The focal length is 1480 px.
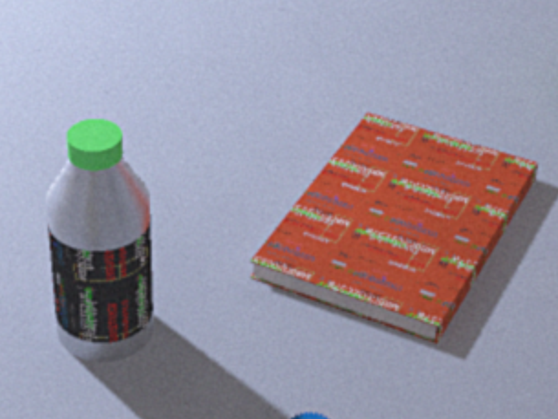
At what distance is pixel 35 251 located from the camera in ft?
3.053

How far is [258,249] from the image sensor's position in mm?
917

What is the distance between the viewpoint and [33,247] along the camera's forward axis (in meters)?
0.933

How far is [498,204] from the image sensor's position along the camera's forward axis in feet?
3.151

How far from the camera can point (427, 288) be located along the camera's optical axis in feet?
2.934

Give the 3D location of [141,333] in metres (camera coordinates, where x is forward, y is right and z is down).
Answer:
(0.858, -0.080, 0.072)

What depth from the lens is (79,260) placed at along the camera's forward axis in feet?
2.654

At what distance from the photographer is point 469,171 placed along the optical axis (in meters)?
0.987

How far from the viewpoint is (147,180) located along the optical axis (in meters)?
0.992

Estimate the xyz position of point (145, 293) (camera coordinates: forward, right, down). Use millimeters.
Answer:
(844, -76, 48)

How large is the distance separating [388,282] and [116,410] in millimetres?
186

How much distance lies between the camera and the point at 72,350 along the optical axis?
858 mm

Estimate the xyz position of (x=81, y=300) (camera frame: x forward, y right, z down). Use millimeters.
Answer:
(828, -111, 52)

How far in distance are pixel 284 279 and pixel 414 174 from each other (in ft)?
0.432

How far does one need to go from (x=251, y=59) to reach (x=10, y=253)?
0.903ft

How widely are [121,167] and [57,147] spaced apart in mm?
231
